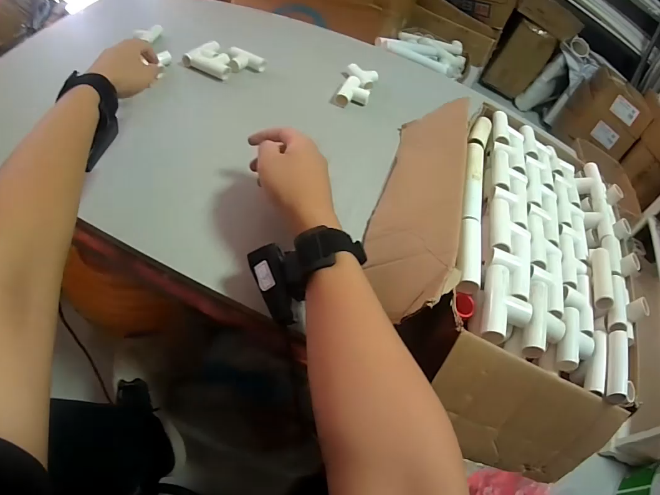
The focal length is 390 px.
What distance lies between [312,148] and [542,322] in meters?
0.270

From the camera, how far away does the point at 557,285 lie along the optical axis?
0.341 m

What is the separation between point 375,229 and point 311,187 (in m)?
0.119

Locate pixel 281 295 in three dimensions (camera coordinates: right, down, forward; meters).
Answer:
(-0.040, 0.040, 0.316)

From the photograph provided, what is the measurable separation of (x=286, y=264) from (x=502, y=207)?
0.795ft

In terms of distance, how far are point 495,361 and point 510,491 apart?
2.677ft

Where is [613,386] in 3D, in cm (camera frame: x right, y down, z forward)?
(27.9, 12.8, 27.8)

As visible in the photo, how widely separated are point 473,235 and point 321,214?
0.490ft

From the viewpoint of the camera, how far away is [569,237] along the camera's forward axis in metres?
0.392

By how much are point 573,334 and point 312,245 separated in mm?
266

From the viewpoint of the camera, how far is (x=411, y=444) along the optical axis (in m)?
0.202

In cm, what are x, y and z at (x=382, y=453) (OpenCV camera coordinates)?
(3.3, 11.9, 20.0)

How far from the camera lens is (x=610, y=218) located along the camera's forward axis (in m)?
0.415

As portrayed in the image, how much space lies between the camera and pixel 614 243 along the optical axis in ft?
1.275

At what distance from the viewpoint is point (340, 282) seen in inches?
11.03

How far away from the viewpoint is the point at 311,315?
11.13 inches

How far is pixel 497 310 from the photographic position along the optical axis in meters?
0.307

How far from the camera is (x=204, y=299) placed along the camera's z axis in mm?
365
